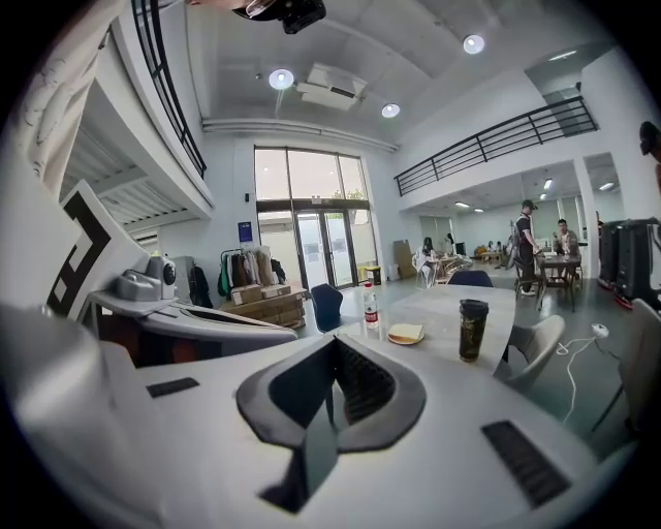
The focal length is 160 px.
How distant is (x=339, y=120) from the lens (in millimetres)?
3904

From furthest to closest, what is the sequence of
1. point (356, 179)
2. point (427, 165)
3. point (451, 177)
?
point (356, 179) → point (427, 165) → point (451, 177)

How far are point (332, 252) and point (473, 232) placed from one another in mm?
5566

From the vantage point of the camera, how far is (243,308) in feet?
6.793

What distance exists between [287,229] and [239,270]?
1.656 m

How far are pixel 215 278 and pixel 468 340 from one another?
3.929 m

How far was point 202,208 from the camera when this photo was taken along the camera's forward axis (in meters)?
2.415

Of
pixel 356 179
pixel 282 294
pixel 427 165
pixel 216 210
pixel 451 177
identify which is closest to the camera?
pixel 282 294

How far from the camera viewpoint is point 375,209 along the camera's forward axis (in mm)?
4706

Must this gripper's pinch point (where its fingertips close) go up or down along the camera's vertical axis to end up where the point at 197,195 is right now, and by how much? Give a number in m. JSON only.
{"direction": "up", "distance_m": 1.206}

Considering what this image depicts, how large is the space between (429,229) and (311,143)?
16.890 feet

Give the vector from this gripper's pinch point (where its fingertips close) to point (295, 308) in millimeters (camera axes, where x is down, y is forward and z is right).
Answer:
(745, 2385, -643)

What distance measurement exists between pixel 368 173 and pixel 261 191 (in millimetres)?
3337

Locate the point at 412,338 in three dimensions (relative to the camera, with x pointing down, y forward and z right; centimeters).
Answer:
(31.0, 54.5, 30.9)

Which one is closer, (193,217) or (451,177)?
(193,217)

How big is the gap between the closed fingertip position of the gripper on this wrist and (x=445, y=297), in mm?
1097

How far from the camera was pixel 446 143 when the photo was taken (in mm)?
3137

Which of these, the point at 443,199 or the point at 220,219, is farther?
the point at 443,199

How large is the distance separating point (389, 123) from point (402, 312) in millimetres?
6355

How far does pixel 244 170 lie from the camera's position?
10.652 ft

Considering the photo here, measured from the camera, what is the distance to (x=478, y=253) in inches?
188.28

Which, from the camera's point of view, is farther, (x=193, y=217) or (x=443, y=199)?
(x=443, y=199)

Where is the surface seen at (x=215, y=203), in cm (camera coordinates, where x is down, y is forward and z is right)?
(-132.4, 294.8, -274.9)

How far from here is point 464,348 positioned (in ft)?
1.190

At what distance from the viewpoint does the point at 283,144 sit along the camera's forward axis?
3777 mm

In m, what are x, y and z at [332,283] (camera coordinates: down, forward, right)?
(0.659, 4.412, -0.083)

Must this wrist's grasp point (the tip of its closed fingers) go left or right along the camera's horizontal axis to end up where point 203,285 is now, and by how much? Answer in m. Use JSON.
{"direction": "left", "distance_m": 2.663}
